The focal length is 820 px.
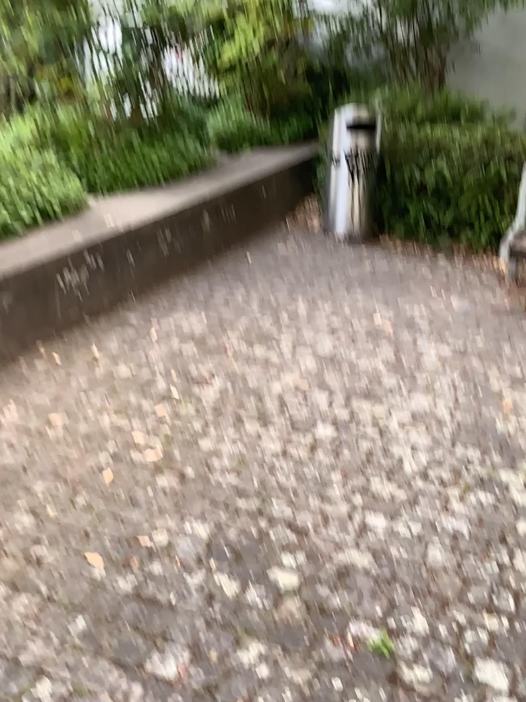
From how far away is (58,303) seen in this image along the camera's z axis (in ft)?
13.2

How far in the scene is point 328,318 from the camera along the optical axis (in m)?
4.28

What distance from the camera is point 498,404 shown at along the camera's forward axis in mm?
3417

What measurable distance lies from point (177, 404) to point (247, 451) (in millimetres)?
468

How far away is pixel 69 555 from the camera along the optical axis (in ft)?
7.66

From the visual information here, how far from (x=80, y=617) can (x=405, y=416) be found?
1621 millimetres

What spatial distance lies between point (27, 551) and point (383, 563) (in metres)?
1.02

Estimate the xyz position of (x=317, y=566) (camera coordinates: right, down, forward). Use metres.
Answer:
(0.15, 0.61, 2.33)

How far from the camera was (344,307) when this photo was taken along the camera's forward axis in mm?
4458

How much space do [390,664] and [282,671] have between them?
27cm

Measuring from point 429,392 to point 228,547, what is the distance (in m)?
1.41

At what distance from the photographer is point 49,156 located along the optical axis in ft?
15.1

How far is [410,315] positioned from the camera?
4394 mm

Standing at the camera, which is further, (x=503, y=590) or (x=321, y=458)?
(x=321, y=458)

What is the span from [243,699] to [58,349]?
222 centimetres

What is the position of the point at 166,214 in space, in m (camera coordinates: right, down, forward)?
(-0.53, -0.75, 4.56)

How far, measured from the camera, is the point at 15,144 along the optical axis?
14.3ft

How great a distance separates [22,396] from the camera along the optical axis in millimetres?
3287

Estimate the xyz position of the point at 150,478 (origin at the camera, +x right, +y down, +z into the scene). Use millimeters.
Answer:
(-375, 425, 2753)
